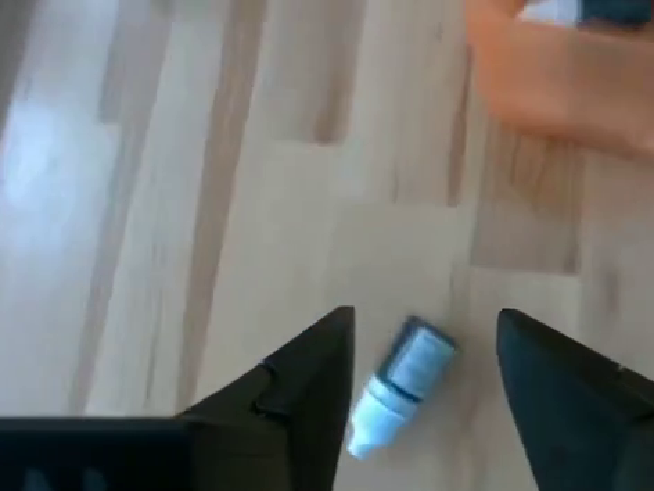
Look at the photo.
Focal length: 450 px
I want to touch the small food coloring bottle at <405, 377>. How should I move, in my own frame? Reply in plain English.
Move 0.6 cm to the left, 3.1 cm down and 2.5 cm forward.
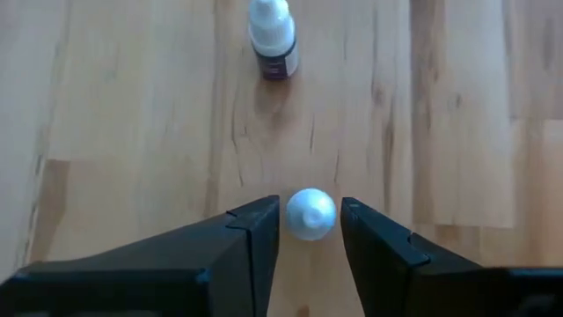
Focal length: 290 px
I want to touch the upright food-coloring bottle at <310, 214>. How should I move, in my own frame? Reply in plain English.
Move 0.2 cm to the left, 0.2 cm down and 0.2 cm back.
